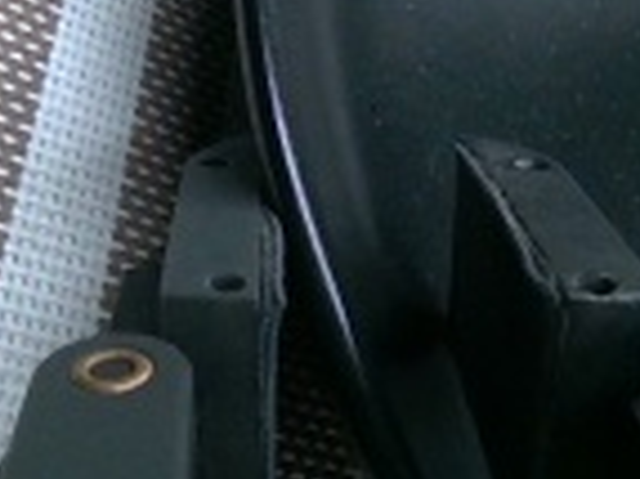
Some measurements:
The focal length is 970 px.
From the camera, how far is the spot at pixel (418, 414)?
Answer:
9.5 cm
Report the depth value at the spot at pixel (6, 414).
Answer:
9.3 cm
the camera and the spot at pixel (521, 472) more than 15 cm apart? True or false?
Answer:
False
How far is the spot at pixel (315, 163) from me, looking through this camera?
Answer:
9.8 cm
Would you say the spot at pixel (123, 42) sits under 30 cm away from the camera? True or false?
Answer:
True
